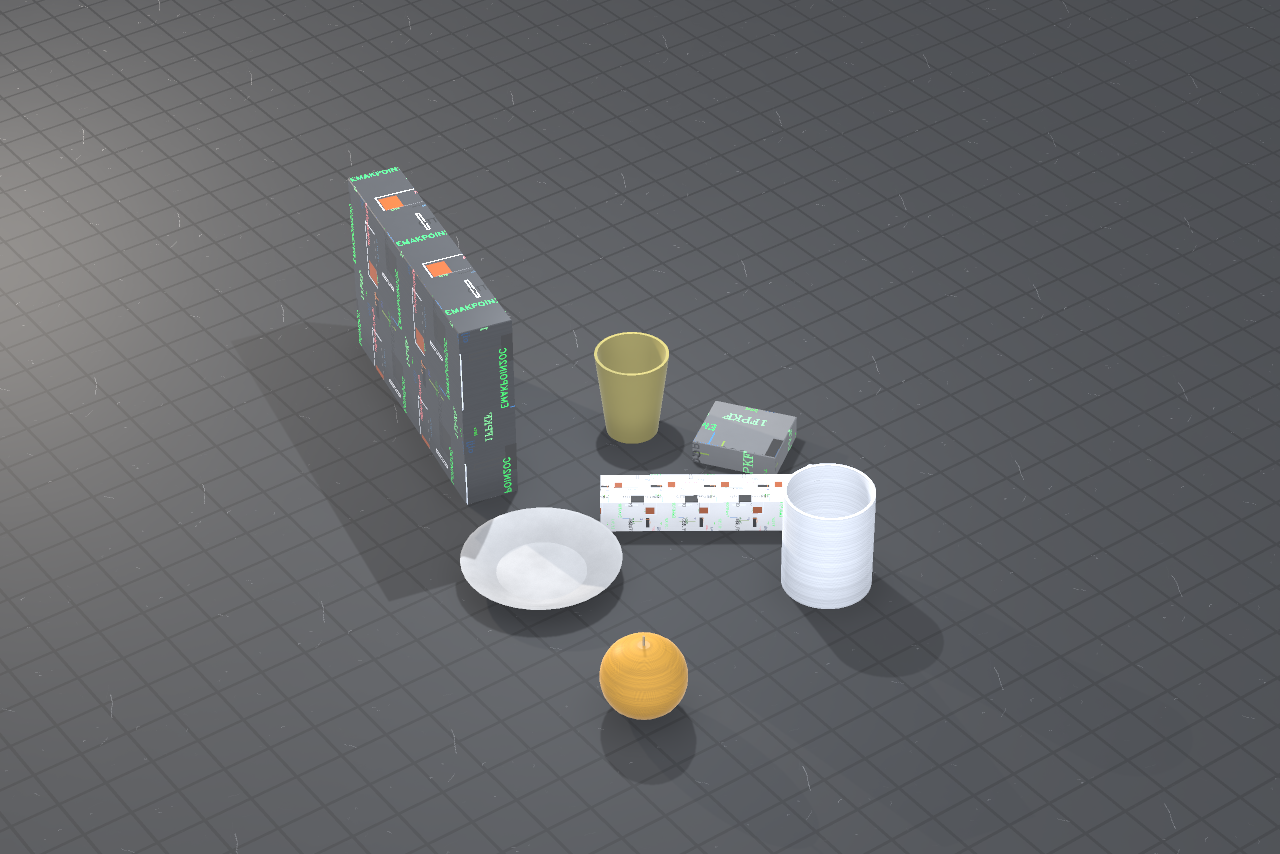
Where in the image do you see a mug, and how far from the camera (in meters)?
(828, 535), 2.954 meters

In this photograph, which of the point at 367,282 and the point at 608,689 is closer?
the point at 608,689

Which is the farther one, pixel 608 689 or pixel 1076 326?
pixel 1076 326

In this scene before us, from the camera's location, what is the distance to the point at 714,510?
308.8 centimetres

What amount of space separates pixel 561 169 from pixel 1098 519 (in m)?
0.852

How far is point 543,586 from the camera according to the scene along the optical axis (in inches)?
119.31

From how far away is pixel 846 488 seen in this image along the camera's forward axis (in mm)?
3022

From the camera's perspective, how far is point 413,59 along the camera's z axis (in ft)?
12.625

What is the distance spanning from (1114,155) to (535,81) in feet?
2.296

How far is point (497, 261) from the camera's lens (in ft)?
11.451

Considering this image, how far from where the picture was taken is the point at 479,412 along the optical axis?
3080 millimetres

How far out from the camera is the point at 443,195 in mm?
3600

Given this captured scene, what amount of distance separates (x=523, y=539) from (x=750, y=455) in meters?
0.252

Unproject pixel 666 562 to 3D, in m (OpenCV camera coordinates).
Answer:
(0.026, 0.132, 3.065)

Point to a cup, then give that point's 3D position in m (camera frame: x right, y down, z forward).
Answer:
(631,384), at (-0.009, -0.043, 3.163)

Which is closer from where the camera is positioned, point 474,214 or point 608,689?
point 608,689

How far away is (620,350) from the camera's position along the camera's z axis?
322.0 cm

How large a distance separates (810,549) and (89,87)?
1281mm

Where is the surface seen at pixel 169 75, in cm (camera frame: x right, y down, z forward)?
(-57.1, -42.6, 382.0)
